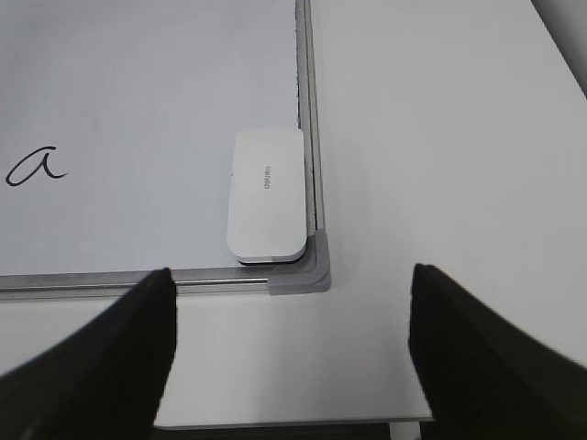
Relative to the camera, is the point at x=407, y=44 nearer than the white bench at x=441, y=137?
(A) Yes
(B) No
B
Relative to the camera, is the point at x=93, y=252 nearer than the point at x=214, y=93?
(A) Yes
(B) No
A
Relative to the camera, is the point at x=260, y=89 nearer than the point at x=150, y=313?
(A) No
(B) Yes
A
Relative to the camera, is the point at x=48, y=407 nearer than the point at x=459, y=143?
(A) Yes
(B) No
A
Q: distance between the white bench at x=441, y=137 and the point at x=214, y=93?
(A) 61.3 cm
(B) 14.7 cm
(C) 23.7 cm
(D) 38.1 cm
C
Quick check: how far is the point at x=459, y=143 from the point at x=150, y=313?
(A) 38.9 cm
(B) 22.2 cm
A
How far would I have to move to get from the point at x=407, y=44 to the point at x=93, y=252 in a straight line?
(A) 20.9 cm
(B) 40.5 cm
(C) 10.8 cm
(D) 5.5 cm
B
Judging from the image, how far is the point at x=260, y=89 from the point at x=48, y=407?
(A) 44.0 cm
(B) 65.0 cm
(C) 29.7 cm
(D) 96.2 cm
A
